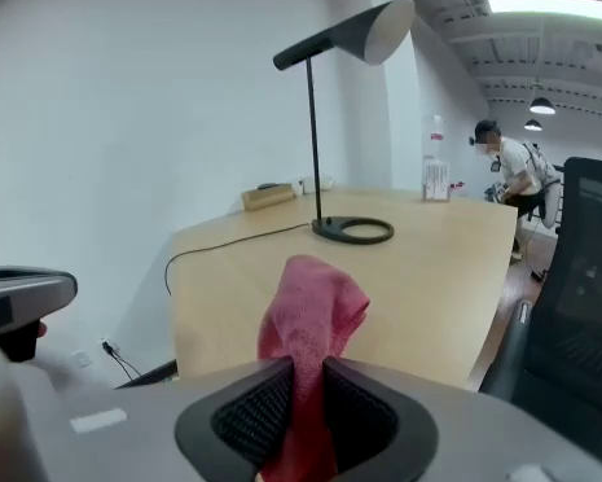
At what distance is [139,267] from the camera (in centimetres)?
76.7

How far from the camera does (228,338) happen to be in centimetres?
22.3

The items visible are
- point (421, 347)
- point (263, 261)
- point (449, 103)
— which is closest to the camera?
point (421, 347)

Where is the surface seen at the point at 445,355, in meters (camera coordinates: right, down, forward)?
(0.144, 0.113, 0.145)

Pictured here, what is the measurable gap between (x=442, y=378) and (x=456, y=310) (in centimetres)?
10.3

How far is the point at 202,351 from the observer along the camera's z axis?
20.7 cm

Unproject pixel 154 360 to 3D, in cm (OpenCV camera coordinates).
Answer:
(-85.7, 66.5, 86.3)

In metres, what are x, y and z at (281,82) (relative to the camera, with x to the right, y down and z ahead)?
(-0.116, -0.870, 0.924)

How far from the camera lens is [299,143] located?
3.562ft

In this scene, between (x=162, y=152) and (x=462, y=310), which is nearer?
(x=462, y=310)

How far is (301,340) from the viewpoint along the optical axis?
0.095 meters

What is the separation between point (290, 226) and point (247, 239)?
0.435 feet

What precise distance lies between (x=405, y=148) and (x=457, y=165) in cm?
223.3

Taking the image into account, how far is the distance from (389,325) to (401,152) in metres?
1.418

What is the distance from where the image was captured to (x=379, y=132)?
3.863 feet

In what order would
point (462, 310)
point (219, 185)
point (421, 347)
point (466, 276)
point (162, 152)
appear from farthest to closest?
point (219, 185) > point (162, 152) > point (466, 276) > point (462, 310) > point (421, 347)

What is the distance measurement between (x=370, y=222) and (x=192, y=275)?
44.8cm

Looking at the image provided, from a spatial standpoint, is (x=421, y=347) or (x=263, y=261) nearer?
(x=421, y=347)

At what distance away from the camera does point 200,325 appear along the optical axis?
9.92 inches

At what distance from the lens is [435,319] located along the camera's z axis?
19.0 centimetres

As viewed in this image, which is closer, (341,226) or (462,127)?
(341,226)

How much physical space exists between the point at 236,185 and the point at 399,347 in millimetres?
974

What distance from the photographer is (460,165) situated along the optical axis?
258.9 cm
